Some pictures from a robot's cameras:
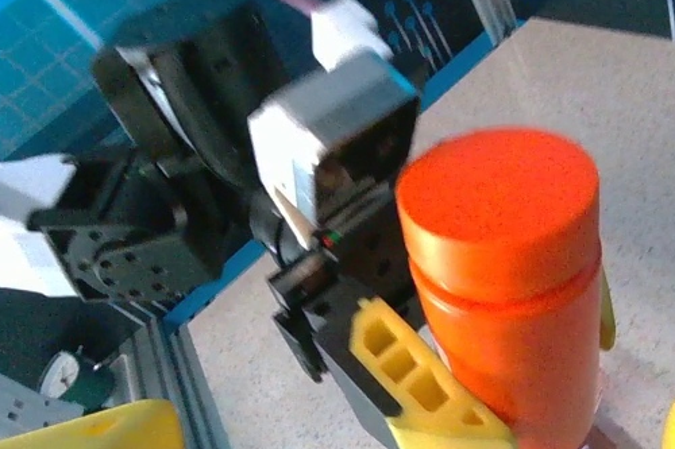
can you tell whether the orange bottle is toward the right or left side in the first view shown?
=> right
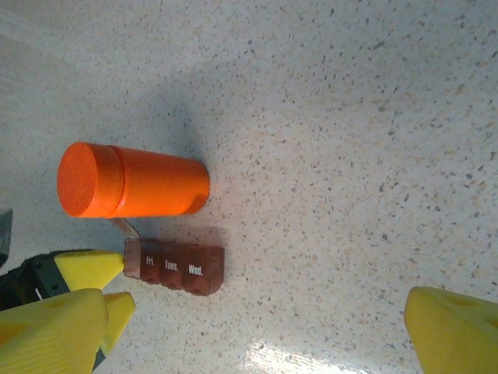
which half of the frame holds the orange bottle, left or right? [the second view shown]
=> left
